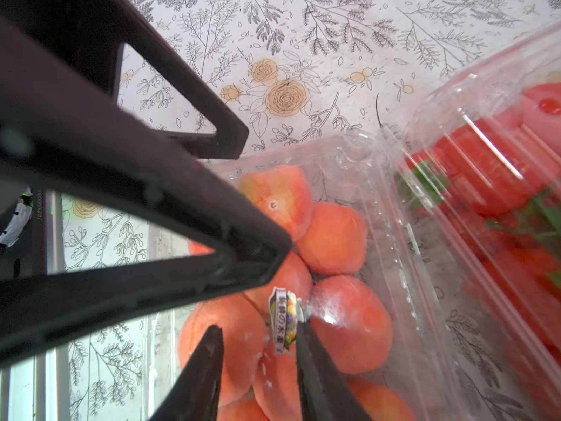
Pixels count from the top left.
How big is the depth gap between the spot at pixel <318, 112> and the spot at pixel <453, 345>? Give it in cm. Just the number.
6.3
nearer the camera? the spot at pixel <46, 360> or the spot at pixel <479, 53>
spot at pixel <46, 360>
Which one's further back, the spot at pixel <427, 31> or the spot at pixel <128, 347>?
spot at pixel <427, 31>
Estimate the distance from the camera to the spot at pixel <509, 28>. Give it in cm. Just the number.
22.5
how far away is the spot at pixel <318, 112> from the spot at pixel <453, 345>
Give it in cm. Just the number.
18.2
